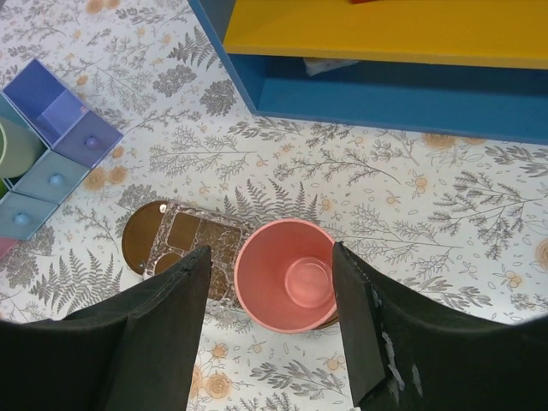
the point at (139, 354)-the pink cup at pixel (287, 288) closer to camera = The point at (139, 354)
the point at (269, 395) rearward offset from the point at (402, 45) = 8.2 cm
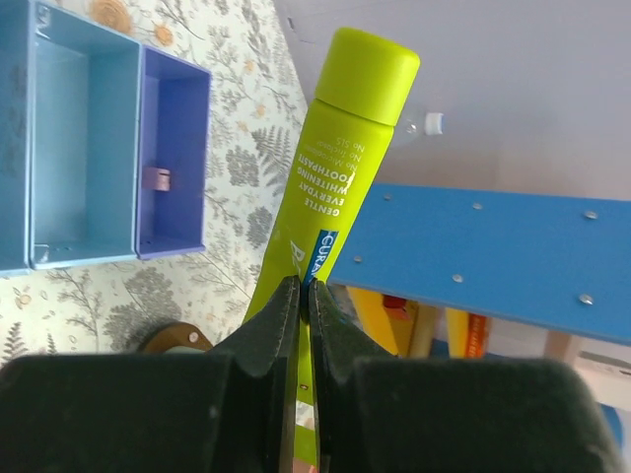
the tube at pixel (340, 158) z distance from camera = 12.1 cm
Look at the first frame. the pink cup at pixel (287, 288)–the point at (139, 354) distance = 32.3 cm
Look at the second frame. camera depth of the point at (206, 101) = 35.7 cm
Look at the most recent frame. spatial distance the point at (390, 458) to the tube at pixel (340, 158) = 9.7 cm
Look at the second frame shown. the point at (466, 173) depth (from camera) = 62.6 cm
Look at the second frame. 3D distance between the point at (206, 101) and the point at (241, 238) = 21.5 cm
